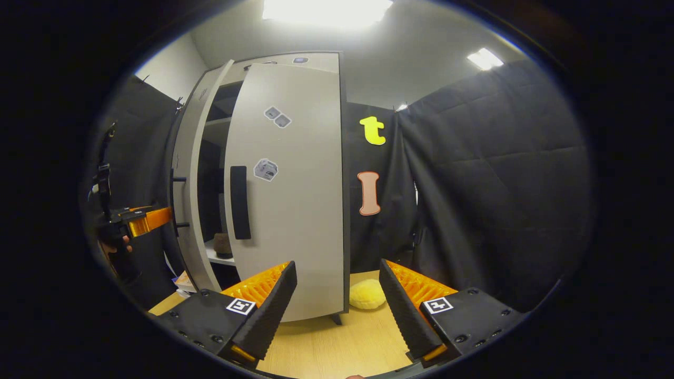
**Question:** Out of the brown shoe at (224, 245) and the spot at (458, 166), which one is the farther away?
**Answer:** the spot at (458, 166)

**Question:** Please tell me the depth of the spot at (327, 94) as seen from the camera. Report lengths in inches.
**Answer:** 14.1 in

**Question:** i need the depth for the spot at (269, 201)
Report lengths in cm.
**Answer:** 30.5 cm

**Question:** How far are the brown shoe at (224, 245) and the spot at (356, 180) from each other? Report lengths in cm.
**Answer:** 90.4 cm

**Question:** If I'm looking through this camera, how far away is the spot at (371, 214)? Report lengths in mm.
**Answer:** 1146 mm

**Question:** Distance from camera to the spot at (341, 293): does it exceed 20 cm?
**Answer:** yep

